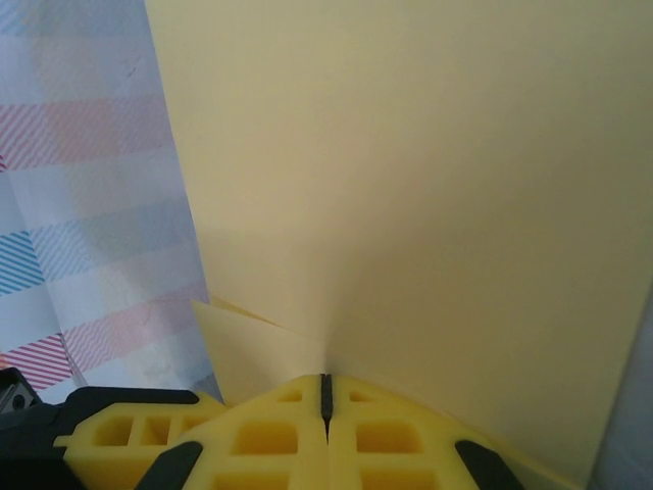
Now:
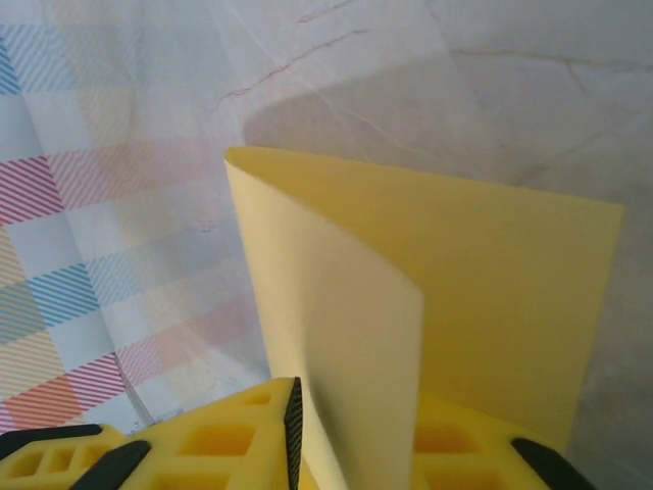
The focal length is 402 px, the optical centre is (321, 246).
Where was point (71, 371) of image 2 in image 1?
[9, 351]
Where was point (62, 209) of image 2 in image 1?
[5, 169]
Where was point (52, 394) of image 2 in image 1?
out of view
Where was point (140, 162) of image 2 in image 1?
[61, 25]
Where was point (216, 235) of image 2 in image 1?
[142, 70]
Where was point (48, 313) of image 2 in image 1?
out of view
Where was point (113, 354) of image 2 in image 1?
[59, 335]
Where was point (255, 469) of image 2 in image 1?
on the gripper
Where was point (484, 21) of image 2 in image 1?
out of view
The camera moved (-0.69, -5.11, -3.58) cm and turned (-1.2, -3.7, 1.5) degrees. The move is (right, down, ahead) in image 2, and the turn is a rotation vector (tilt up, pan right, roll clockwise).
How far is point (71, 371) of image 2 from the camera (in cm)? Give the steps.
Match in image 1: (9, 351)
Lens distortion: small
With the camera's turn undone = (9, 351) rotated by (1.2, 3.7, -1.5) degrees = (53, 345)
Parallax in y = 345 - 371 = -26 px
Pixels from centre = 345 - 246 = 99 px
Depth = (focal length * move down - pixels from centre * move ahead) / parallax = (402 * (-5.11) - 99 * (-3.58)) / (-26) = (-2054.22 - (-354.42)) / (-26) = -1699.8 / (-26) = 65.4 cm
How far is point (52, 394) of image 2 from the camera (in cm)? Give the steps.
Match in image 1: out of view, so can't triangulate
Depth ~ 64.8 cm
